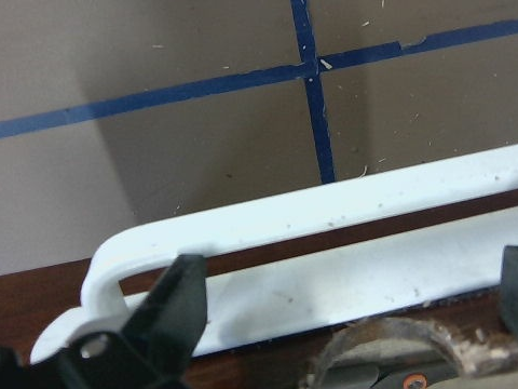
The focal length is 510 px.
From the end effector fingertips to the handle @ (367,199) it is 2 cm.
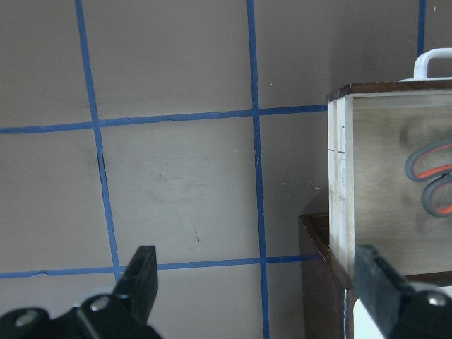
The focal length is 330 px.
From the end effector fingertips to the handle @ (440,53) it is 31 cm.
